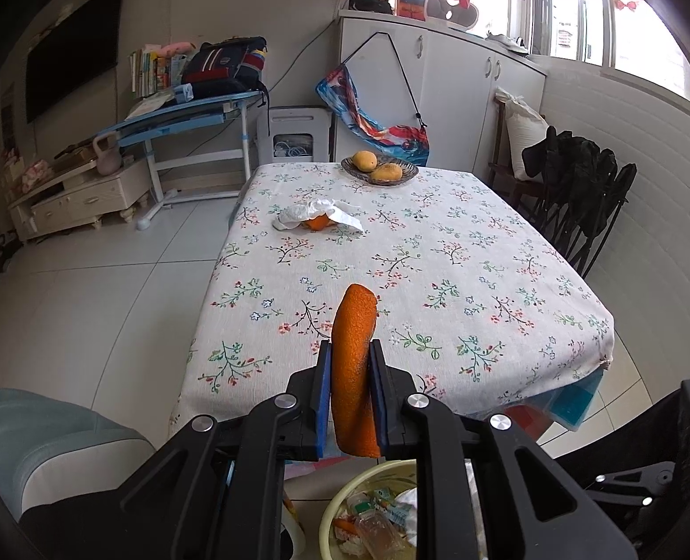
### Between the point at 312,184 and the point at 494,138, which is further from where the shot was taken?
The point at 494,138

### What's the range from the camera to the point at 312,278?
~0.270m

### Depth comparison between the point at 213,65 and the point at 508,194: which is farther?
The point at 508,194

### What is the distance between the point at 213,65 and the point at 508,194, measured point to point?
~1.530m

